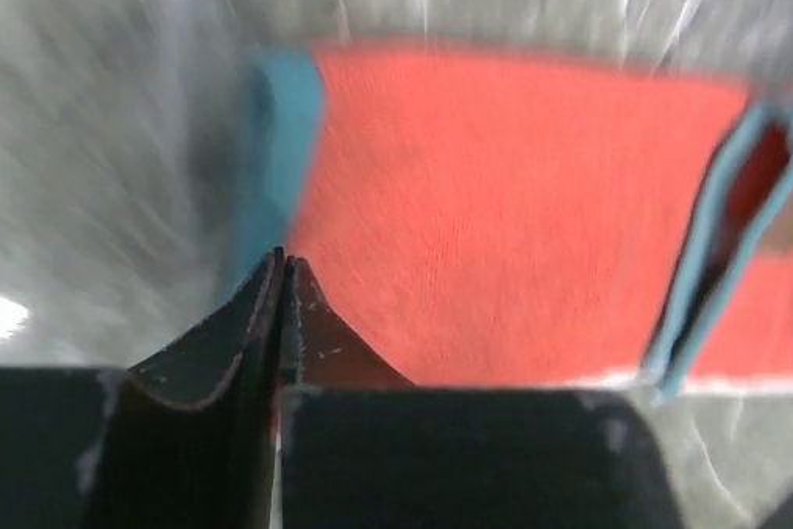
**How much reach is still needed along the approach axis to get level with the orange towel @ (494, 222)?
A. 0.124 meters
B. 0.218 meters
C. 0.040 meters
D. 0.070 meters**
C

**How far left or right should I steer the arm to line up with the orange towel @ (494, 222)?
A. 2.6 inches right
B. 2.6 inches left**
A

